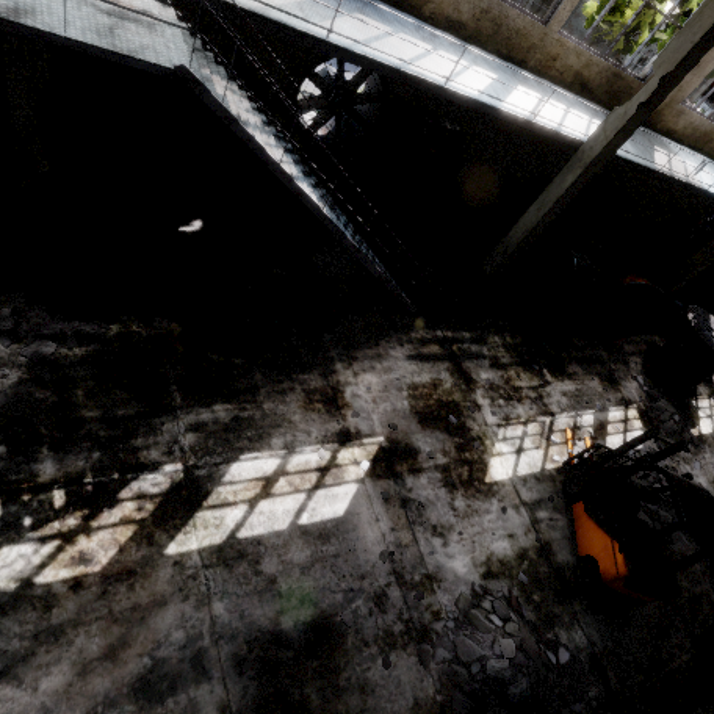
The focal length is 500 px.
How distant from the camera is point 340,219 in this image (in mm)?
8445

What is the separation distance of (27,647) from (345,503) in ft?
13.7

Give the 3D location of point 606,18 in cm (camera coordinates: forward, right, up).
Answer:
(2877, 1436, 1929)

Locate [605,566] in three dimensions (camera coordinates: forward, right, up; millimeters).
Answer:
(8375, 4402, -3715)

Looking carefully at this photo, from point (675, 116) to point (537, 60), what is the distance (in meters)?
6.05

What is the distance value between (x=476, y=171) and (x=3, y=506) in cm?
1304

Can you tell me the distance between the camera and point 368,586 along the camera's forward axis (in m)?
7.23

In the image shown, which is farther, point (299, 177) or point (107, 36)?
point (299, 177)

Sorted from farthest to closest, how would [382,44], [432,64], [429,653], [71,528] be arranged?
[432,64], [382,44], [429,653], [71,528]

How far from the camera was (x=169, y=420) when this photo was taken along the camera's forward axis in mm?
7509

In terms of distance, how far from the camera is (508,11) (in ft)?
35.0

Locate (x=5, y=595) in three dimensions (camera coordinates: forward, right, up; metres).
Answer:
(5.55, -3.76, -2.59)

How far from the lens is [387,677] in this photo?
6.58 metres

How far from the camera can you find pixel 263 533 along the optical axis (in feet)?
23.2

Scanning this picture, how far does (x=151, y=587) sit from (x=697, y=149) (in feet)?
64.8

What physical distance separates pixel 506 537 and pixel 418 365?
12.5ft

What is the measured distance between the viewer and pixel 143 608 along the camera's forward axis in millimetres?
5972

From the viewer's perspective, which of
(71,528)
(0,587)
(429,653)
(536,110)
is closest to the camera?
(0,587)

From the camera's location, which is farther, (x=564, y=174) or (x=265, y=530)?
(x=564, y=174)

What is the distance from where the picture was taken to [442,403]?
33.3ft

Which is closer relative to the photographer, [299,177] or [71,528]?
[71,528]

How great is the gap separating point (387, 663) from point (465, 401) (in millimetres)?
5361

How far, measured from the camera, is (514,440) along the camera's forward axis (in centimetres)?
1041
